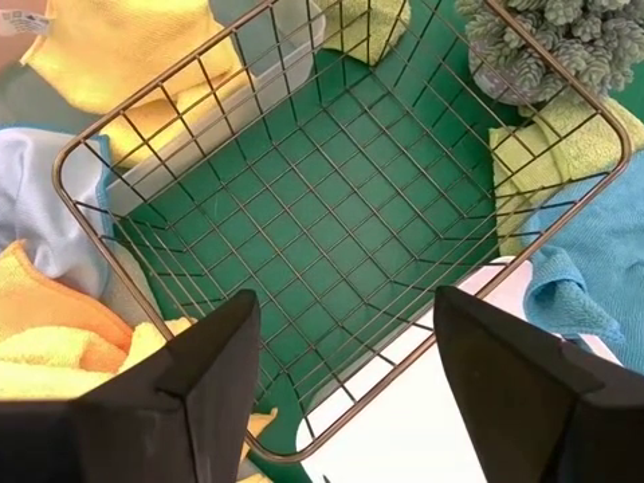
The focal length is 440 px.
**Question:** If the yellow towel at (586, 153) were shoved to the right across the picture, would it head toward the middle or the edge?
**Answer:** The edge.

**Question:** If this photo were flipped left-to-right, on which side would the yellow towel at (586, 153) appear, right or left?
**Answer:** Left.

